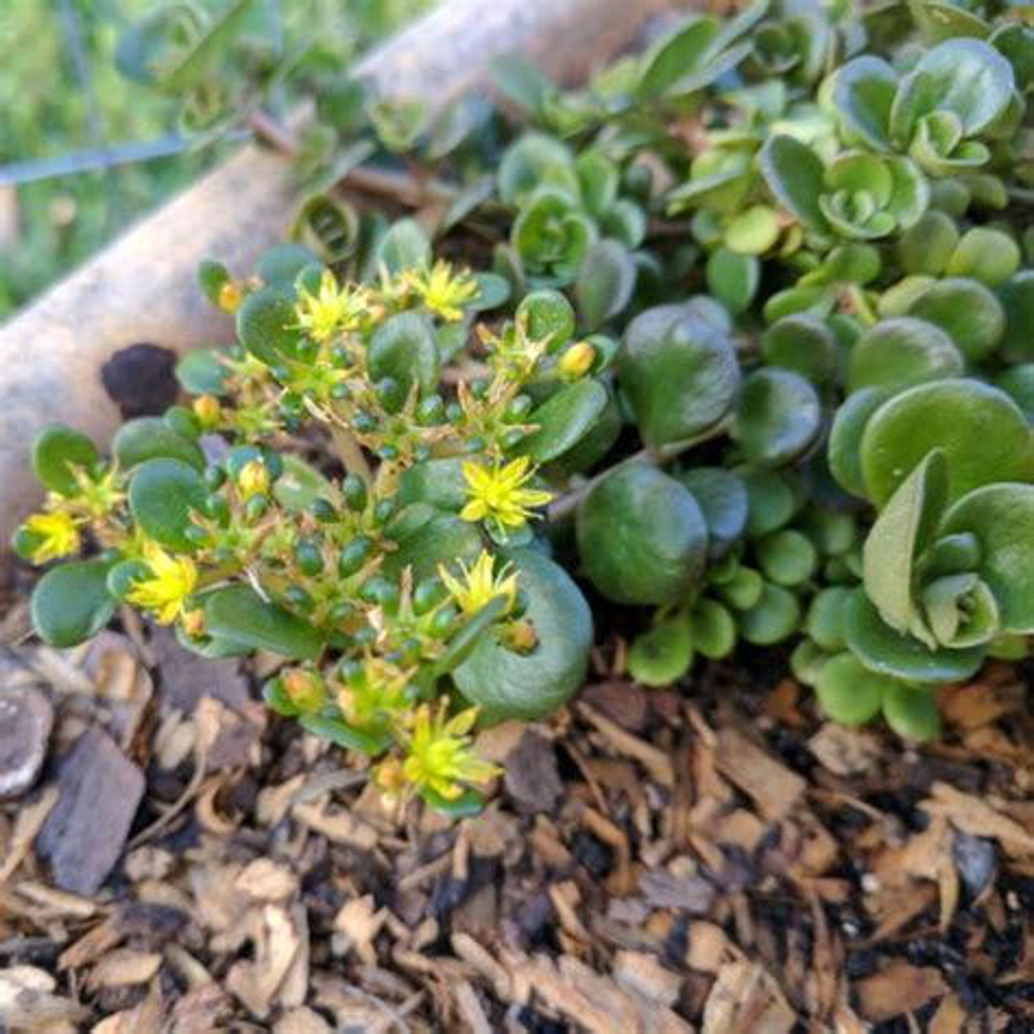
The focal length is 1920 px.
**Please tell me the depth of the yellow flower @ (443,753) as seen from the camera. Use m.**
around 0.237 meters

**how far the dark rock @ (90,812) from the thick leaf @ (904,539)
Use m.**
around 0.133 meters

**Compute the norm of the vector from the yellow flower @ (443,753) to the round fleshy leaf @ (544,659). Use m.**
around 0.026 meters

**What's nearer the camera in this picture, the dark rock @ (90,812) or the thick leaf @ (904,539)?**
the thick leaf

